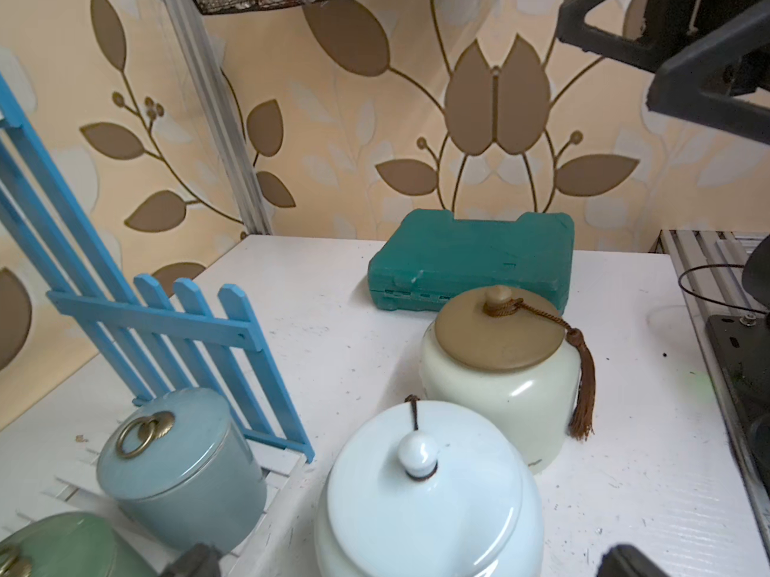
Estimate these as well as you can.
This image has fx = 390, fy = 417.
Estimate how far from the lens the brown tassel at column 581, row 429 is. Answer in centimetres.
33.1 cm
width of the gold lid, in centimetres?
8.4 cm
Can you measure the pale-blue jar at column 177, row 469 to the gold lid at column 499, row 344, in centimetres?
21.5 cm
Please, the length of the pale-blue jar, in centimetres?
10.9 cm
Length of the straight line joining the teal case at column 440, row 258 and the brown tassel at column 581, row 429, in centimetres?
25.3 cm
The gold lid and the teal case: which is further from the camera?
The teal case
